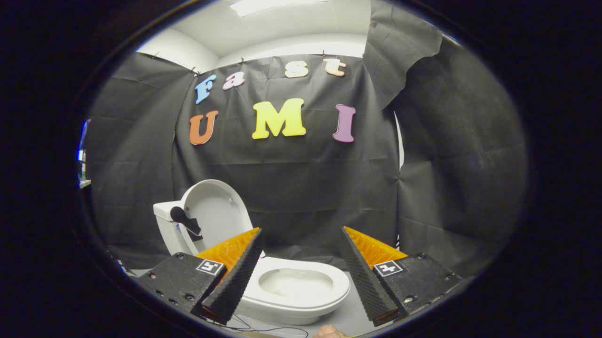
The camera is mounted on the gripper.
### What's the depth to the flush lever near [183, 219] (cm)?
The distance from the camera to the flush lever near [183, 219] is 27.5 cm.

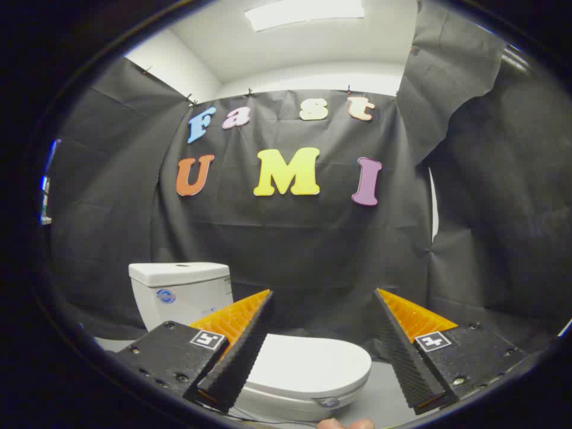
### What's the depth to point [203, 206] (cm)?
The distance from the camera to point [203, 206] is 122.8 cm.

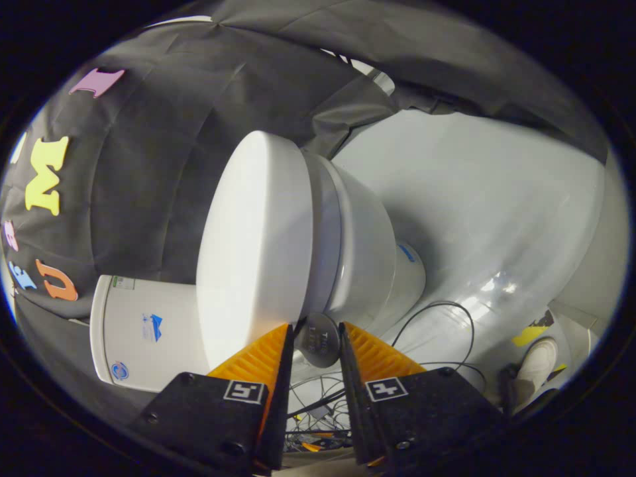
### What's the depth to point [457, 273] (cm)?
The distance from the camera to point [457, 273] is 37.7 cm.

